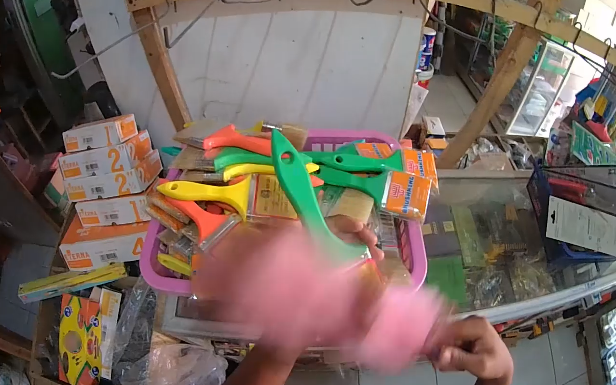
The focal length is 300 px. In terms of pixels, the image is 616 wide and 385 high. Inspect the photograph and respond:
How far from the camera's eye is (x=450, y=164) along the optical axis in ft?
2.493

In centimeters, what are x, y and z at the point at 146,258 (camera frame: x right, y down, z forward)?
(-24.0, 9.7, 38.3)

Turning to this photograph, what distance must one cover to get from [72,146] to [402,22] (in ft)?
2.553

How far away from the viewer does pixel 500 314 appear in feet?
1.478

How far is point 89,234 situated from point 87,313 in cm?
18.9

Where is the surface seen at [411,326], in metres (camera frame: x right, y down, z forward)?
(0.092, 0.121, 0.236)

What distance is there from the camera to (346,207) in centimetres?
39.3

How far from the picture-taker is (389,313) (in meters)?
0.230

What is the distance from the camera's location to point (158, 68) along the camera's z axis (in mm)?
507

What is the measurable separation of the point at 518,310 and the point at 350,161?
455mm

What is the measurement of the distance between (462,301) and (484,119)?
1.465 feet

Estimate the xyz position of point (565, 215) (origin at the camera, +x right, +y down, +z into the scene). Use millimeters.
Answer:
(526, 47, 436)

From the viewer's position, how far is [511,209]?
0.734 metres

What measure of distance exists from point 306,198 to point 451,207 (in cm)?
64.9

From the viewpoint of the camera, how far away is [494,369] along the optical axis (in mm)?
254

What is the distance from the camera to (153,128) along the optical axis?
2.214 feet

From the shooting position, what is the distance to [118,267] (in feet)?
1.798

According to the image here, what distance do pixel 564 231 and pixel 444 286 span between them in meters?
0.318
